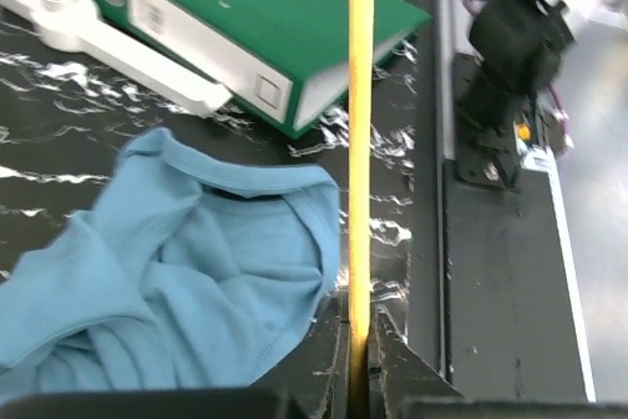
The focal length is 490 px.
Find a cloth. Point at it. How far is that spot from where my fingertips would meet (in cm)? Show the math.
Where the fingertips would meet: at (363, 316), depth ≈ 14.9 cm
Cloth: at (177, 284), depth ≈ 34.3 cm
Ahead = object depth - fingertip depth = 34.3 - 14.9 = 19.4 cm
Right of the fingertips ≈ -13.4 cm
Down from the fingertips ≈ 0.3 cm
Total distance = sqrt(ahead^2 + right^2 + down^2) = sqrt(19.4^2 + (-13.4)^2 + 0.3^2) = 23.6 cm
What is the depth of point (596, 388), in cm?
41.2
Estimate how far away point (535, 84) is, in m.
0.435
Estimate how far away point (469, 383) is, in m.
0.391
